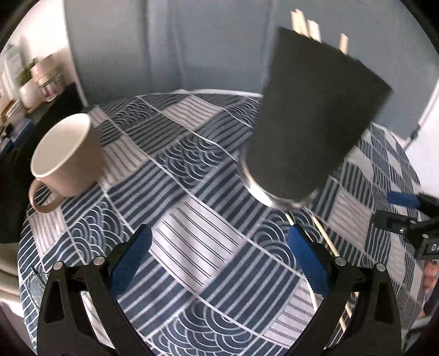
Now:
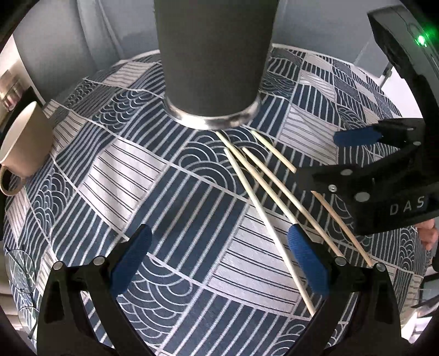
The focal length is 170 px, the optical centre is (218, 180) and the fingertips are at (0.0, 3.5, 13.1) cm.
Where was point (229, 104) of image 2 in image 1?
[307, 191]
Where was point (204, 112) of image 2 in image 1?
[286, 195]
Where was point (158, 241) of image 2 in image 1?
[231, 304]
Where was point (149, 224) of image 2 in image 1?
[225, 290]
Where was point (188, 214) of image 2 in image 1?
[258, 284]
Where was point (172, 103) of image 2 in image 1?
[249, 172]
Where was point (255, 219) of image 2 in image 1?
[304, 289]
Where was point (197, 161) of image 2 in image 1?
[269, 240]
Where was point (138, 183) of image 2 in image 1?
[216, 252]
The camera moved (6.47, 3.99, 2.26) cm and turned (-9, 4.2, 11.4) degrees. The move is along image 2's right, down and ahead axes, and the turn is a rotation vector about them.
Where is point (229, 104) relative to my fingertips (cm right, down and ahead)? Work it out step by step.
Match in image 1: (307, 191)
Lens distortion: too large to triangulate
Depth ≈ 13.0 cm
Right of the camera ≈ 1.0 cm
Down from the camera ≈ -6.3 cm
Offset = (right, down, depth) - fingertips = (1.0, -6.3, 13.0) - (0.0, 3.5, 13.1) = (1.0, -9.8, -0.1) cm
If I closed now, would that point be between the fingertips? no
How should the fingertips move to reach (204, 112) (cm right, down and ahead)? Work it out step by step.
Match in image 1: (286, 195)
Lens distortion: too large to triangulate
Depth ≈ 13.8 cm
Right of the camera ≈ -1.2 cm
Down from the camera ≈ -5.9 cm
Offset = (right, down, depth) - fingertips = (-1.2, -5.9, 13.8) - (0.0, 3.5, 13.1) = (-1.2, -9.4, 0.7) cm
If I closed now, would that point be between the fingertips? no
